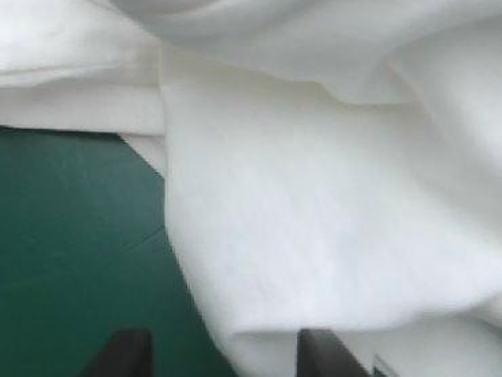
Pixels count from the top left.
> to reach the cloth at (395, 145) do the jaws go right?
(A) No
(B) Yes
B
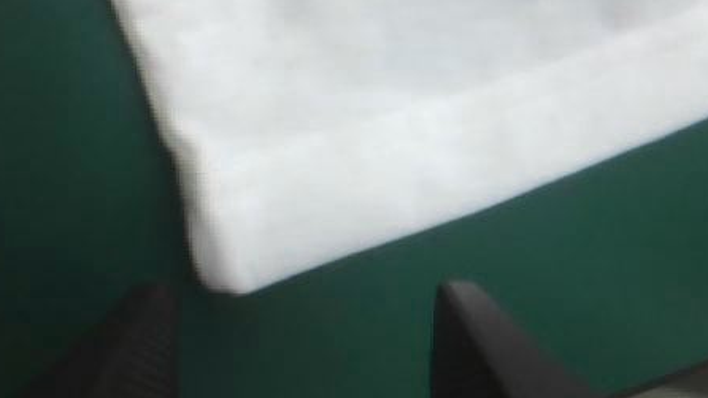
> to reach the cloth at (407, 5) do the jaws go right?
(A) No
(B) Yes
B
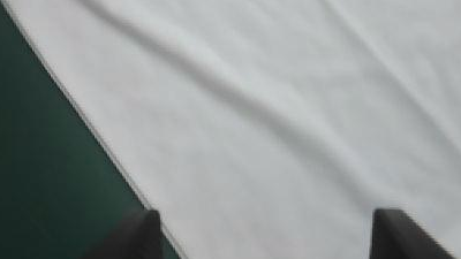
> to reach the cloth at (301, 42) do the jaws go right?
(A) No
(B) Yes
B
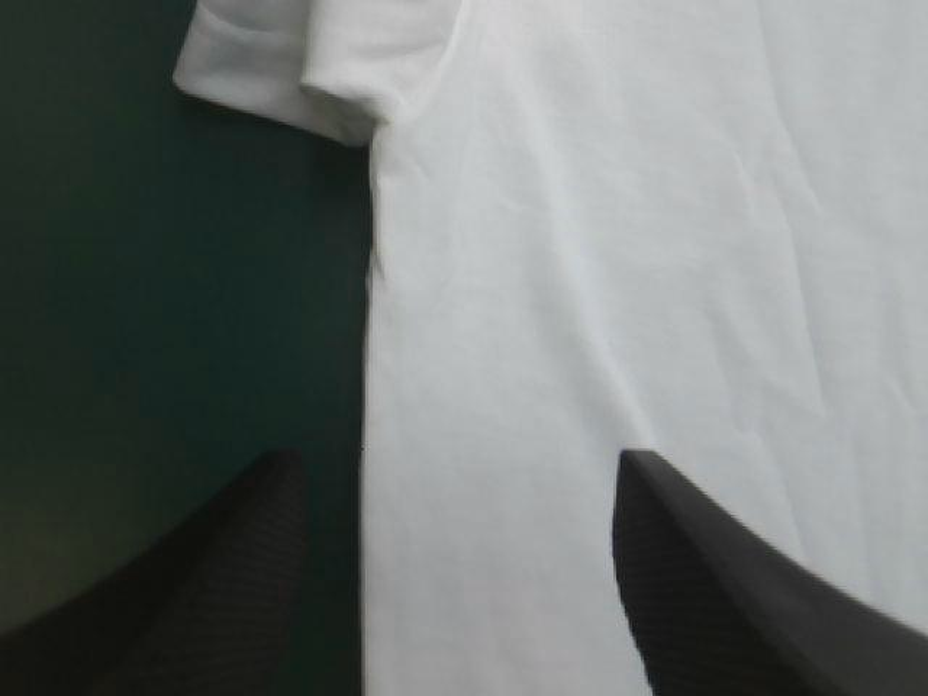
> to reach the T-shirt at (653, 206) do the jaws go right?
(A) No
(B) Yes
B
